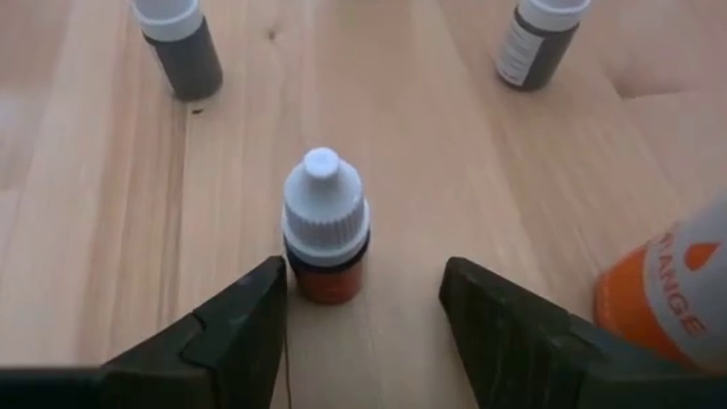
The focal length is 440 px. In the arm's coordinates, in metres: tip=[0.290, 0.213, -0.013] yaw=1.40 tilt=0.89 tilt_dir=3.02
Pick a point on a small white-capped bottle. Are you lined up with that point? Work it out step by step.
Small white-capped bottle: at (325, 234)
Spot straight below the gripper: (375, 278)
Error right in the picture ≈ -0.011 m
Error up in the picture ≈ -0.004 m
Picture right, in the arm's axes = (cos(yaw), sin(yaw)) = (cos(1.40), sin(1.40)) = (0.170, 0.985)
Picture up, in the arm's axes = (-sin(yaw), cos(yaw)) = (-0.985, 0.170)
Move = error right × picture right + error up × picture up = -0.011 × (0.170, 0.985) + (-0.004) × (-0.985, 0.170) = (0.002, -0.012) m
Goal = tip + move = (0.290, 0.213) + (0.002, -0.012) = (0.292, 0.201) m
Distance to move = √(0.002² + (-0.012)²) = 0.012 m
Lined up (within 0.02 m)? 0.012 < 0.02, so yes
